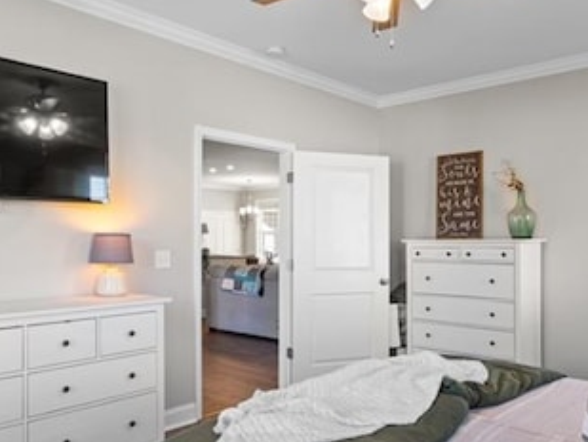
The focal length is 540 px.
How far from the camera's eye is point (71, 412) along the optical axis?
2532mm

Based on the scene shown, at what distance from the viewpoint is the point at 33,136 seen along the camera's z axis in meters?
2.86

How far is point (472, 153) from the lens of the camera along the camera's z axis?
4.59 meters

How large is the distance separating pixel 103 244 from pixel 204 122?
3.98 ft

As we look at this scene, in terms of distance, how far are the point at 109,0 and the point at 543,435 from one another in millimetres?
3065

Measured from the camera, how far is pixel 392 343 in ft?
15.1

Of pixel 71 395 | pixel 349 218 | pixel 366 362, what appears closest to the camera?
pixel 366 362

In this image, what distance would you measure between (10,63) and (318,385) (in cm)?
224

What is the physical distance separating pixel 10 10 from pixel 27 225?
1.12 metres

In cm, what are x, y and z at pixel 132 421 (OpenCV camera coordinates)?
(-84, 104, 278)

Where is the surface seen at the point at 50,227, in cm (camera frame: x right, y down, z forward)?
(-133, 4, 296)

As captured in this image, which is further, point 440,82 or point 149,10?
point 440,82

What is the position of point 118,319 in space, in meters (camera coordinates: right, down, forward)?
(-0.89, 0.50, 2.73)

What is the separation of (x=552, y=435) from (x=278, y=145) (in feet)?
10.1

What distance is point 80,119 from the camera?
304cm

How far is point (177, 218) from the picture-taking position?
3581 millimetres

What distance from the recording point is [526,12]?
3.26 m

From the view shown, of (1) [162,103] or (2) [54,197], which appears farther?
(1) [162,103]

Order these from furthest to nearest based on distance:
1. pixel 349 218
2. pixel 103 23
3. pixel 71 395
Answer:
pixel 349 218
pixel 103 23
pixel 71 395

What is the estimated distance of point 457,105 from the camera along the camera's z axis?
4725 millimetres

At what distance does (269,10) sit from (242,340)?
427 centimetres

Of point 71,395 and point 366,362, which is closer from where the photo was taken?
point 366,362

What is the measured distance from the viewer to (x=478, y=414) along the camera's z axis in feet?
6.00
